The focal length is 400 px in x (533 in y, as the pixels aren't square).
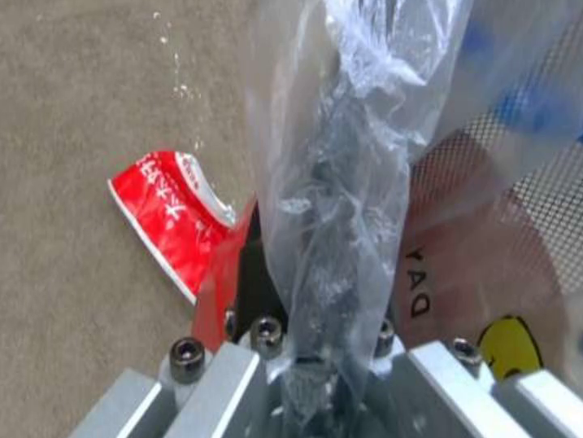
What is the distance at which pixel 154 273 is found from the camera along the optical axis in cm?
47.7

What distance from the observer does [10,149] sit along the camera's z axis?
1.499ft

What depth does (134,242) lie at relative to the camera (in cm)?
47.9

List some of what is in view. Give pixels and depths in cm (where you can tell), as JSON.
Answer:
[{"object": "trash bin", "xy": [488, 253]}, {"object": "red wrapper", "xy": [173, 216], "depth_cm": 47.8}]

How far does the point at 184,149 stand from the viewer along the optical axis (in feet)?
1.765

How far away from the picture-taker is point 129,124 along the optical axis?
52.0 cm

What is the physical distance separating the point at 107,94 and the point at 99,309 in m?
0.221

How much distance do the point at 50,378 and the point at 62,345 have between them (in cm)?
2.8

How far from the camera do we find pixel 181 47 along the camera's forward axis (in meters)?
0.581

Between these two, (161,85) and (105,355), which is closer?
(105,355)

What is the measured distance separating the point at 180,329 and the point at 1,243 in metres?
0.217

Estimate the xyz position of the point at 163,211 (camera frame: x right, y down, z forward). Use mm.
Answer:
(-158, -7, 477)

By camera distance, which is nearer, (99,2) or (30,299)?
(30,299)

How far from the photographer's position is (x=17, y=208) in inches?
17.38

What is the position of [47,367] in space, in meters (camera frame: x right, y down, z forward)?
(-0.266, 0.121, 0.408)

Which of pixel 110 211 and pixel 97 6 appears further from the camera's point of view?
pixel 97 6

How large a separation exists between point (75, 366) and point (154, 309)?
0.097 m

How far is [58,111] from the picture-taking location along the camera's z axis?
0.491 metres
